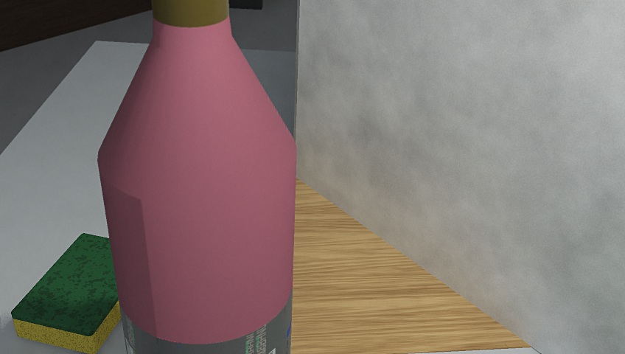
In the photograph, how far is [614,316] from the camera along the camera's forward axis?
1.506 feet

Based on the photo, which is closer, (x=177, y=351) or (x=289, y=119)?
(x=177, y=351)

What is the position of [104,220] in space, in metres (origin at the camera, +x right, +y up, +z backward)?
(-0.196, -0.040, -0.643)

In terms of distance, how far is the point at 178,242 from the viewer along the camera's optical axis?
28.1 cm

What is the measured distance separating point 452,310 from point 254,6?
10.240 ft

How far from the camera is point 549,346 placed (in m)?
0.514

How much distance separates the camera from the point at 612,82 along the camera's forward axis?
1.333 feet

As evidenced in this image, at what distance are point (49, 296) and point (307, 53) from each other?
30.4 centimetres

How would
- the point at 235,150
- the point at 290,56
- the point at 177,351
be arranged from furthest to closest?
the point at 290,56
the point at 177,351
the point at 235,150

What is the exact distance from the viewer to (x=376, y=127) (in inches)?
23.20

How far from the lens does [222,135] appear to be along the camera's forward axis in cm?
27.2

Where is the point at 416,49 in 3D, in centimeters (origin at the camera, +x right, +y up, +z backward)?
(8.0, 9.7, -52.2)

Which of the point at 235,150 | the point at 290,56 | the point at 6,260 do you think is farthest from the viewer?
the point at 290,56

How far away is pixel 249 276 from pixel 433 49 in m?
0.276

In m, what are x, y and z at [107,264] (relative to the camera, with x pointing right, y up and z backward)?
(-0.165, -0.070, -0.550)

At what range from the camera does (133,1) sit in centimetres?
334.1

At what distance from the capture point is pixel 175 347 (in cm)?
31.5

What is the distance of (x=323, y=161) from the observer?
2.188ft

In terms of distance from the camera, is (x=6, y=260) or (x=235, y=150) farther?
(x=6, y=260)

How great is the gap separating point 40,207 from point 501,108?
438 millimetres

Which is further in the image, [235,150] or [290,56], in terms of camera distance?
[290,56]

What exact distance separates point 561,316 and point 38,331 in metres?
0.381
